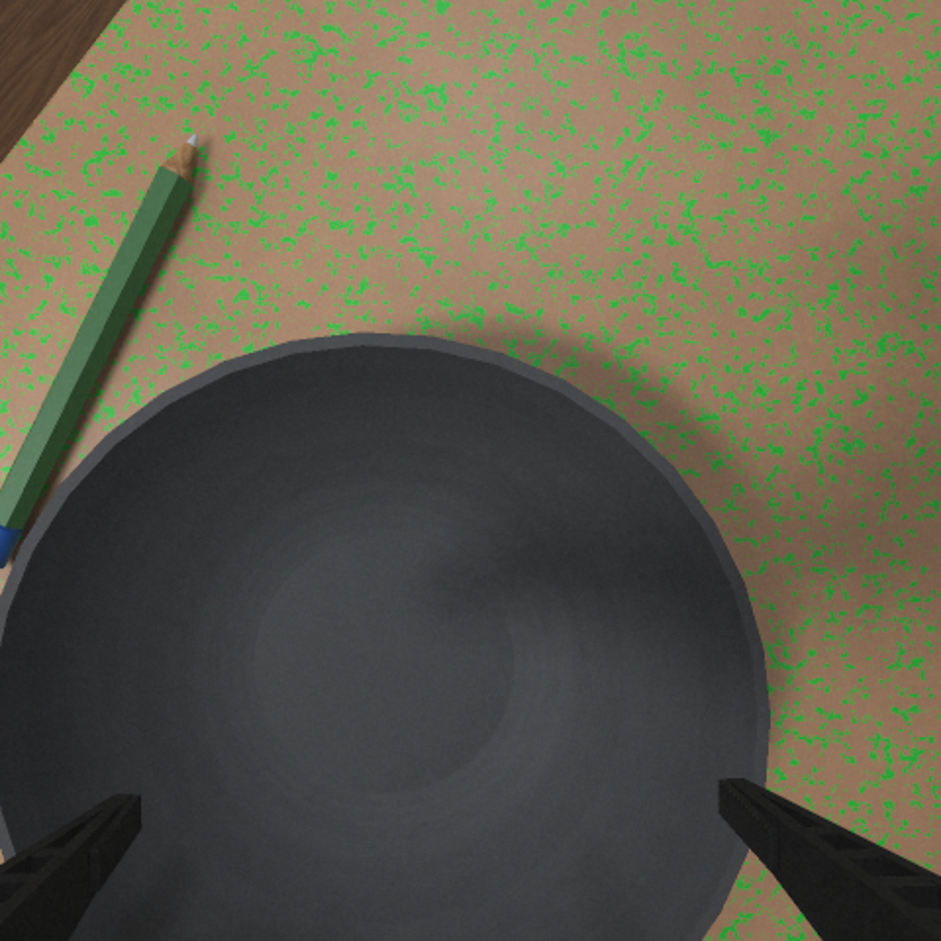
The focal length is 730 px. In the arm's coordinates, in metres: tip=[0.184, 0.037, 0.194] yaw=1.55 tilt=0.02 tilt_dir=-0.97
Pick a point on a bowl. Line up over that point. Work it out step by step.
Bowl: at (381, 659)
Where the gripper would land: (423, 639)
Error right in the picture ≈ -0.013 m
Error up in the picture ≈ -0.006 m
Picture right, in the arm's axes = (cos(yaw), sin(yaw)) = (cos(1.55), sin(1.55)) = (0.021, 1.000)
Picture up, in the arm's axes = (-sin(yaw), cos(yaw)) = (-1.000, 0.021)
Move = error right · picture right + error up · picture up = -0.013 · (0.021, 1.000) + (-0.006) · (-1.000, 0.021) = (0.006, -0.013) m
New position = tip + move = (0.184, 0.037) + (0.006, -0.013) = (0.190, 0.024) m
Length of the move = √(0.006² + (-0.013)²) = 0.014 m
Lined up before the move (within 0.02 m)? 0.014 < 0.02, so yes
